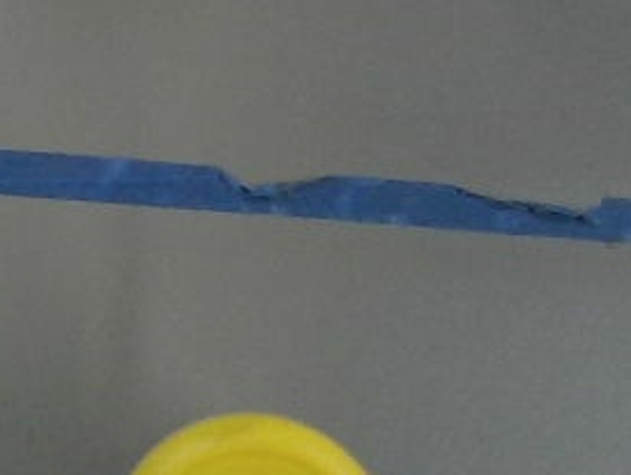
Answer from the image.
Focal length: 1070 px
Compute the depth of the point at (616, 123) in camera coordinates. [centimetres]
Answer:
The depth is 24.8 centimetres.
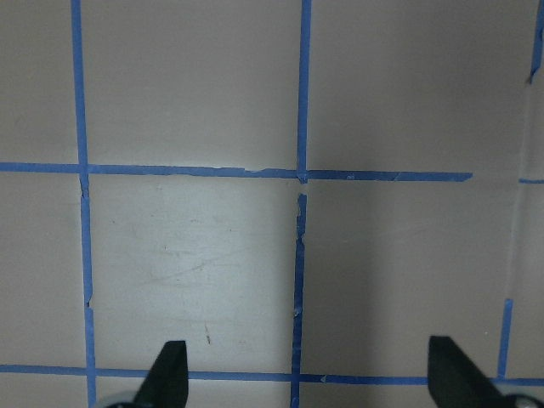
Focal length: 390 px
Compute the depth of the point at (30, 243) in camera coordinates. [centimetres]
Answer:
The depth is 44.4 centimetres.
